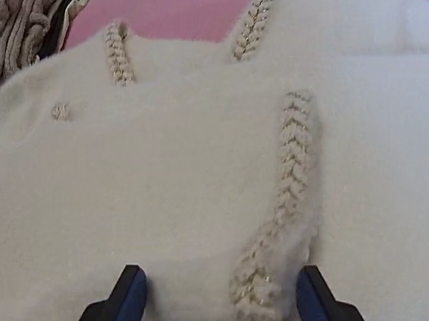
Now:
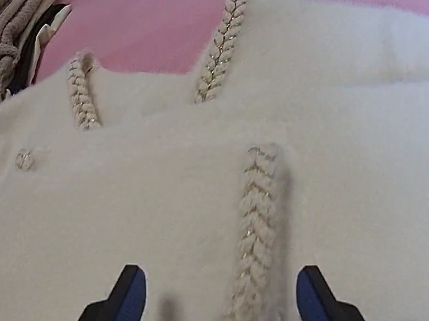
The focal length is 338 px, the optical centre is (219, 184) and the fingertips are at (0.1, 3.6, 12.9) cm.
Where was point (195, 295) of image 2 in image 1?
[237, 216]
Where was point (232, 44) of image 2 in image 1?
[265, 16]
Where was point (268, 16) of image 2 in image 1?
out of view
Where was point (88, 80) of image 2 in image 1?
[124, 45]
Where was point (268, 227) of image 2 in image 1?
[306, 153]
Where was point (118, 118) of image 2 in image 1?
[154, 77]
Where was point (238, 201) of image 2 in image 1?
[277, 134]
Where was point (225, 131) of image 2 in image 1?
[261, 83]
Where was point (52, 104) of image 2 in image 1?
[86, 65]
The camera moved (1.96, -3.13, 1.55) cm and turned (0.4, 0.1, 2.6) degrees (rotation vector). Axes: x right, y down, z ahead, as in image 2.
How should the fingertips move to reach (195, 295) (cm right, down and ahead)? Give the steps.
In image 1: (237, 216)
Lens distortion: small
Corrected for the turn = (237, 216) rotated by (-0.4, -0.1, -2.6) degrees = (238, 218)
Parallax in y = 218 − 295 = -77 px
Pixels from centre = 218 − 184 = 34 px
Depth = (focal length × move down − pixels from centre × move ahead) / parallax = (338 × (-3.13) − 34 × 1.55) / (-77) = (-1057.94 − 52.7) / (-77) = -1110.64 / (-77) = 14.4 cm
Right of the camera ≈ -1.1 cm
Down from the camera ≈ 4.9 cm
Offset = (right, down, depth) − fingertips = (-1.1, 4.9, 14.4) − (0.1, 3.6, 12.9) = (-1.2, 1.3, 1.5) cm
Would the fingertips close on that exact spot? maybe
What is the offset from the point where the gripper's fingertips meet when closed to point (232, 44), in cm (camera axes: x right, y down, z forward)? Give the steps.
In image 1: (265, 16)
Lens distortion: too large to triangulate
Depth by eye ≈ 21.2 cm
Right of the camera ≈ 0.9 cm
Down from the camera ≈ -9.4 cm
Offset = (right, down, depth) − fingertips = (0.9, -9.4, 21.2) − (0.1, 3.6, 12.9) = (0.8, -13.0, 8.3) cm
Would the fingertips close on that exact spot? no
